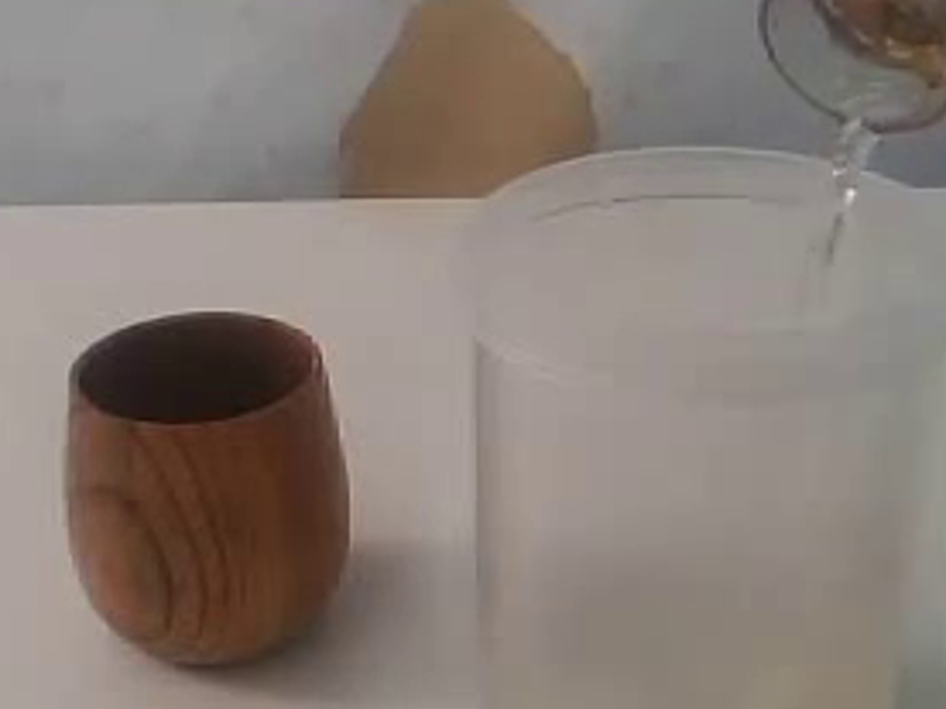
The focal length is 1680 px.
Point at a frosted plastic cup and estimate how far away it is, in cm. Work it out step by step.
Position in the image: (711, 385)
Endpoints: (478, 530), (913, 530)
Size in the image = 913 - 478 = 435 px
Physical size ≈ 8.5 cm
Depth = focal length · physical size / size in the image = 1680 · 8.5 / 435 = 32.8 cm
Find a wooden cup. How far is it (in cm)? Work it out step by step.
Position in the image: (207, 477)
Endpoints: (207, 313), (207, 666)
Size in the image = 666 - 313 = 353 px
Physical size ≈ 9.2 cm
Depth = focal length · physical size / size in the image = 1680 · 9.2 / 353 = 43.8 cm
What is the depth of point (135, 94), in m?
0.728
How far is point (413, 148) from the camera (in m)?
0.731
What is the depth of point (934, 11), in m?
0.239
